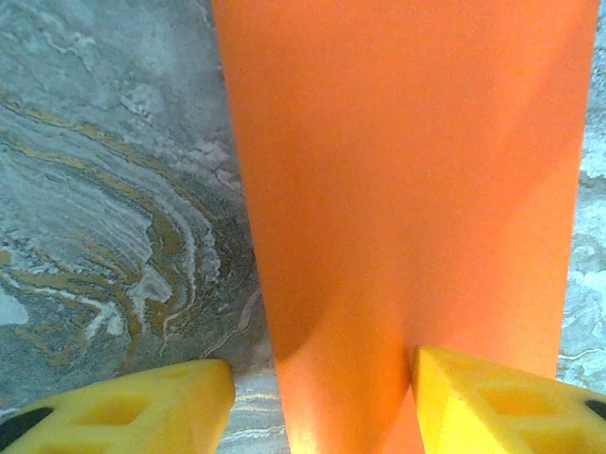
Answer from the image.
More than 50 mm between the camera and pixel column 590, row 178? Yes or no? Yes.
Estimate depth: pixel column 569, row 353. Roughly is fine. 120 mm.
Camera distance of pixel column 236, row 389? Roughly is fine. 92 mm.
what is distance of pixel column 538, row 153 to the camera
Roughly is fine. 94 mm.
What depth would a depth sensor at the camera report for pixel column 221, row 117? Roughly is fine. 74 mm.
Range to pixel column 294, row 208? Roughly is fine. 81 mm.
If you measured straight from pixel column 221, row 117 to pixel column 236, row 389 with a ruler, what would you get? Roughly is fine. 65 mm.
